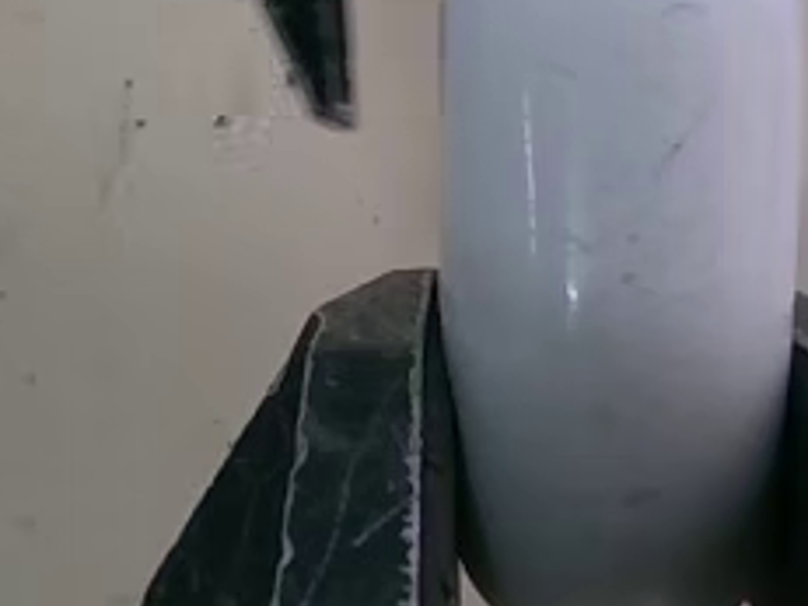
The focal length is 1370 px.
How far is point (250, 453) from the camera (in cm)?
7.1
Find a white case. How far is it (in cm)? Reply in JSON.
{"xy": [613, 134], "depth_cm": 7.2}
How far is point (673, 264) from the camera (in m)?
0.073
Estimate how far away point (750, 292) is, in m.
0.075
